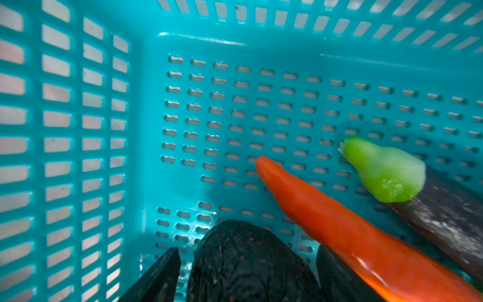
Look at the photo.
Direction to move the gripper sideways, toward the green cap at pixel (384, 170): right.
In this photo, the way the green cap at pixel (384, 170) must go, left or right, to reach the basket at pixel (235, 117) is left.
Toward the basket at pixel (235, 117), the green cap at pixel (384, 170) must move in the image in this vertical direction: up.
